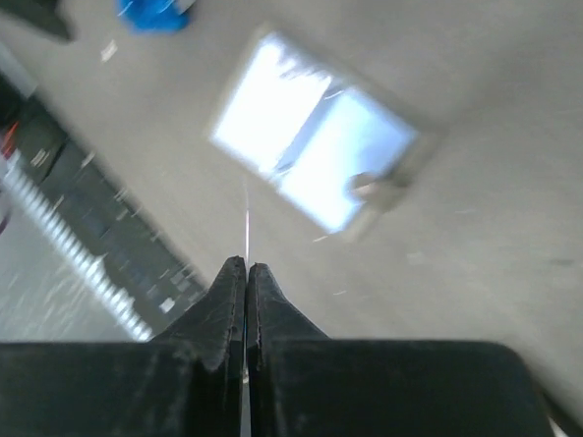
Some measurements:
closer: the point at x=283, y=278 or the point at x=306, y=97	the point at x=306, y=97
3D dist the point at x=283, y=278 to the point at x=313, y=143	0.128 m
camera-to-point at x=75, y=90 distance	0.430 m
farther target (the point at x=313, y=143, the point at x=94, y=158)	the point at x=94, y=158
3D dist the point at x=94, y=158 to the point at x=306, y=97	0.256 m
